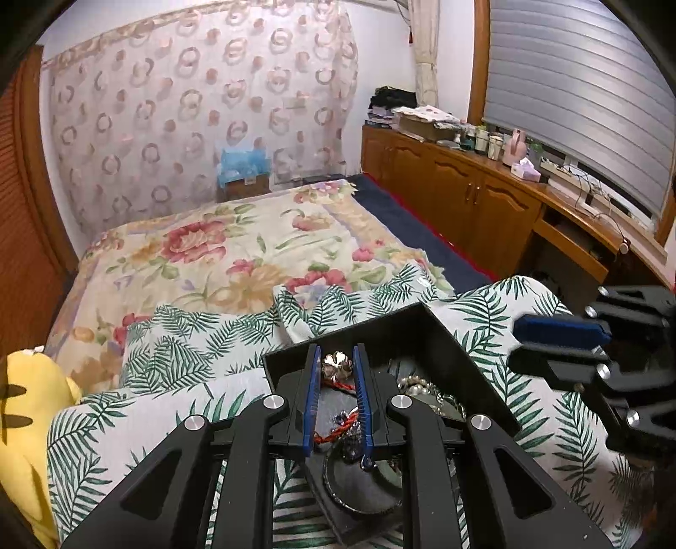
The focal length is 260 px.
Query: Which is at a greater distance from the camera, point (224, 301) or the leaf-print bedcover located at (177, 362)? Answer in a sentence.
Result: In terms of distance to the camera, between point (224, 301) and the leaf-print bedcover located at (177, 362) the larger belongs to point (224, 301).
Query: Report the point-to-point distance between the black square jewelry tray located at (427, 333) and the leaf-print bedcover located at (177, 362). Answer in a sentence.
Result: The distance of the black square jewelry tray located at (427, 333) from the leaf-print bedcover located at (177, 362) is about 46.9 cm.
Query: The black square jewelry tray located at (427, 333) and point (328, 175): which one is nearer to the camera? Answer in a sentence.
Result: Of the two, the black square jewelry tray located at (427, 333) and point (328, 175), the one nearest the camera is the black square jewelry tray located at (427, 333).
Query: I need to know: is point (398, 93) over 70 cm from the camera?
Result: yes
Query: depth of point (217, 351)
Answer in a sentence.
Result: From the viewpoint of this photo, point (217, 351) is 50.5 cm away.
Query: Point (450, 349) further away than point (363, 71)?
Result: no
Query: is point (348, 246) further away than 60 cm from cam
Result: yes
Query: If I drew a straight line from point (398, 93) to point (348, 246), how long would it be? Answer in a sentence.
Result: Measured point to point, point (398, 93) and point (348, 246) are 155.9 cm apart.
